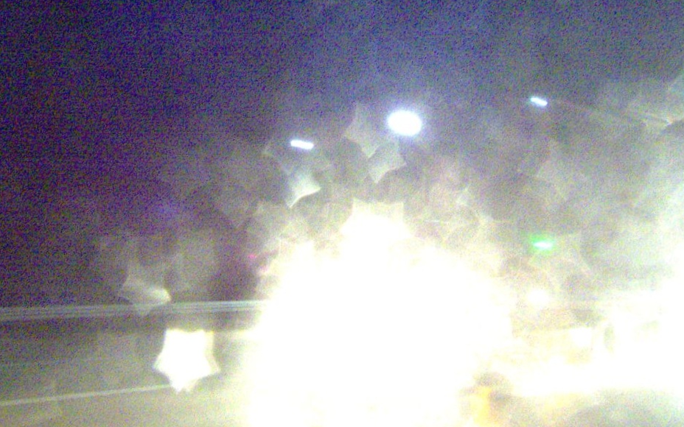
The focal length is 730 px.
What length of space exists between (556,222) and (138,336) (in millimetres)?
10799

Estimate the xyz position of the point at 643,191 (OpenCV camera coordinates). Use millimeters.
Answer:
(5010, -319, 12736)

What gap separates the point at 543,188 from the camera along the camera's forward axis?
1106 cm

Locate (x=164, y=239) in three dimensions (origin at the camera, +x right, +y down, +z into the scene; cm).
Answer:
(-1399, 200, 5667)

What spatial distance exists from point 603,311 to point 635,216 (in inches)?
72.1

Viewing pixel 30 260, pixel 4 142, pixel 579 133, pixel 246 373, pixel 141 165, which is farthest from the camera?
pixel 141 165

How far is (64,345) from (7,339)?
3.99 ft

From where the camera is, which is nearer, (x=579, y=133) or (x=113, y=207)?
(x=579, y=133)

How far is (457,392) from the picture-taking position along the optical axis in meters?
9.35

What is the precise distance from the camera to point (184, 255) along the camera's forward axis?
49641mm

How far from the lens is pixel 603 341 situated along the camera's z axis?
37.9 feet

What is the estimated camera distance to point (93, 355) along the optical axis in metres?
13.0

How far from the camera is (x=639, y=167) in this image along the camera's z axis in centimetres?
1284

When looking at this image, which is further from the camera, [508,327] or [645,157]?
[645,157]

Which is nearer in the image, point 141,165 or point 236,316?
point 236,316

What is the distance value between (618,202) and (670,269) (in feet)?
7.30

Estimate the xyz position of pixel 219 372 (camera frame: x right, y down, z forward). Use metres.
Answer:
(-1.87, 2.33, 10.87)

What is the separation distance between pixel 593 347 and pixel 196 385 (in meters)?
6.14

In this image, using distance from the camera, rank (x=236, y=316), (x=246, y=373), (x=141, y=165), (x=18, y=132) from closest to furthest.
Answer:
(x=246, y=373)
(x=236, y=316)
(x=18, y=132)
(x=141, y=165)

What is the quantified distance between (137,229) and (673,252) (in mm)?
36273

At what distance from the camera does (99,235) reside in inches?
1764

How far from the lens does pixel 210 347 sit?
14.7 m

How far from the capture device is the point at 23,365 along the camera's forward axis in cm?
1134
